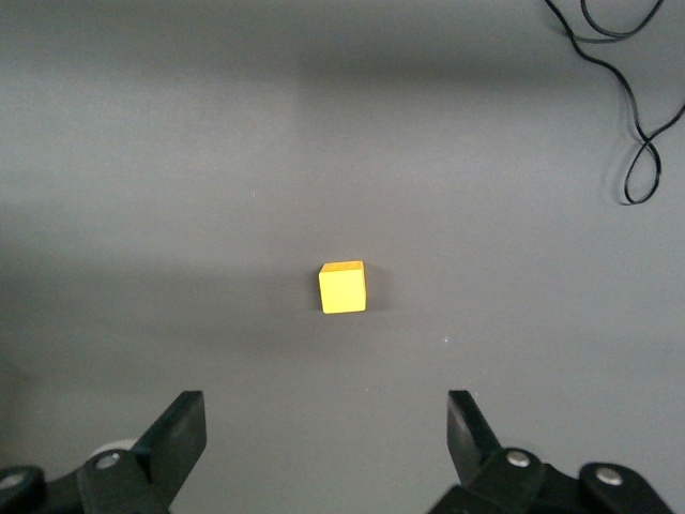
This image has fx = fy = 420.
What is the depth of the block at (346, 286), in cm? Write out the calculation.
Physical size ≈ 5.5 cm
Endpoints: (319, 289), (366, 285)
Size in the image = √((366 − 319)² + (289 − 285)²) = 47 px
Distance = focal length × physical size ÷ size in the image = 420 × 5.5 ÷ 47 = 49.1 cm
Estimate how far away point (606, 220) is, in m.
0.503
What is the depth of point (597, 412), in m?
0.552
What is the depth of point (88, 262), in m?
0.554
